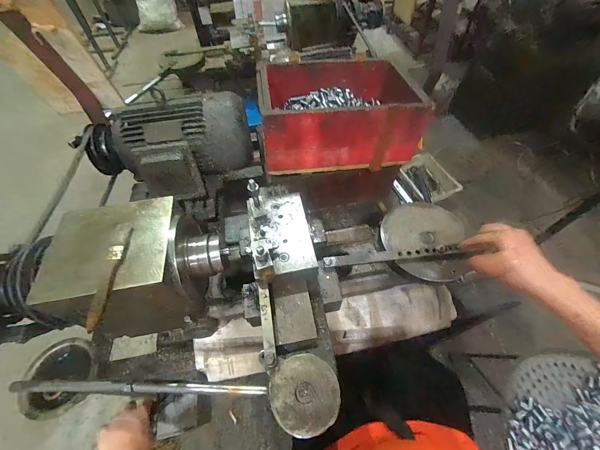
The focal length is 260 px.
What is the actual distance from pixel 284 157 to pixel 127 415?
58.2 centimetres

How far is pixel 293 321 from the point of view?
0.450 m

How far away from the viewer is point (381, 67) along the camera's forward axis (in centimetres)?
65.7

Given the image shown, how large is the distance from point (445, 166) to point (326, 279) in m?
2.266

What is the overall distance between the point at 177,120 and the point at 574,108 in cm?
205.3

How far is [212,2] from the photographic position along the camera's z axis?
2.057 m

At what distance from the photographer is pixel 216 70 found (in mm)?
1117

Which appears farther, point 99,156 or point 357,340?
point 99,156

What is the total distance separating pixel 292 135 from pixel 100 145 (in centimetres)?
47.7

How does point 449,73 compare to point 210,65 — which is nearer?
point 210,65

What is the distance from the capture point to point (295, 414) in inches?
14.37

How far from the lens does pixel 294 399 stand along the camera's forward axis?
0.376 metres

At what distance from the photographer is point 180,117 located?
0.604 metres

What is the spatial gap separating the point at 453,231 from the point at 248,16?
2585 millimetres

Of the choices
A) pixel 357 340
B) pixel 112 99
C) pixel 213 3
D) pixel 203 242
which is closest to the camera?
pixel 203 242

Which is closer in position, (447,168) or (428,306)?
(428,306)

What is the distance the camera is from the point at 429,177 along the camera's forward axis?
2.732 feet

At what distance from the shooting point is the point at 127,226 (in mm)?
400

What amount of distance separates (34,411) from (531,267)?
2.831 ft

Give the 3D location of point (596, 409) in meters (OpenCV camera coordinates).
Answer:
(0.637, 0.396, 0.563)

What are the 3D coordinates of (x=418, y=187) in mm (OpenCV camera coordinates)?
(353, -112, 784)

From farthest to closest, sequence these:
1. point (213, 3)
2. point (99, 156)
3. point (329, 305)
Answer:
point (213, 3) → point (99, 156) → point (329, 305)

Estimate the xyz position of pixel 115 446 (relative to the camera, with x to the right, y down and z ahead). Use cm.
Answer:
(-29.7, 35.5, 42.2)
